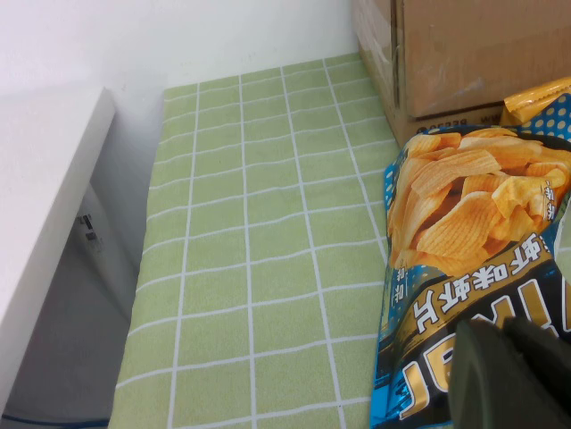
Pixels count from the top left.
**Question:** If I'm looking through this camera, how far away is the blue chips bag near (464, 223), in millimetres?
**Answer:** 309

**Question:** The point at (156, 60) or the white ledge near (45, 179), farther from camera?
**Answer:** point at (156, 60)

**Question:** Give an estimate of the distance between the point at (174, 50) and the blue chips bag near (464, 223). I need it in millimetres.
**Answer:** 422

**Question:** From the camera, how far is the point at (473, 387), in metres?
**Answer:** 0.095

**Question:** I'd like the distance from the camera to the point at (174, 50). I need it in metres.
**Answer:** 0.610

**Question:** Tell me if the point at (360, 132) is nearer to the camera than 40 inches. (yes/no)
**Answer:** yes

